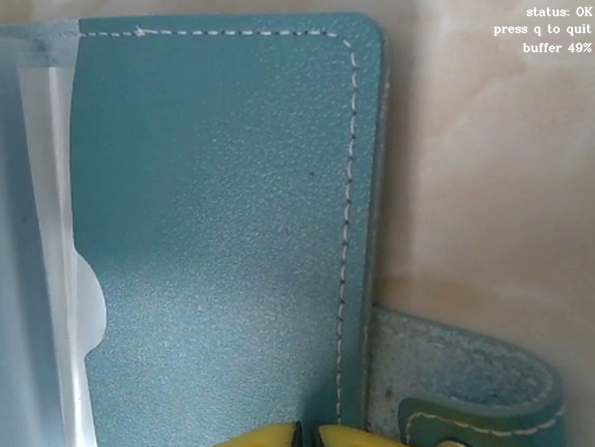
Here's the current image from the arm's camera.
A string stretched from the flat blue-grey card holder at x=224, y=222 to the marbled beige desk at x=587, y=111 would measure 0.054 m.
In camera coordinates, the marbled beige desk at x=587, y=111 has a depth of 0.063 m.
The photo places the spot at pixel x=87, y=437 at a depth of 0.124 m.
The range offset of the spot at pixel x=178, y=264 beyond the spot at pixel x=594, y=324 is 0.029 m.
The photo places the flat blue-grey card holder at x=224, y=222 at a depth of 0.089 m.
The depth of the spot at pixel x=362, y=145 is 0.075 m.
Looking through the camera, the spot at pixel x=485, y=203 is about 0.072 m away.
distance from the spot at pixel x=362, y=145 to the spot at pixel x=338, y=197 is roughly 0.008 m
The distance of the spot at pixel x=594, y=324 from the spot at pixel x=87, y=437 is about 0.109 m.
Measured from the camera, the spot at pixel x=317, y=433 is 0.084 m away.
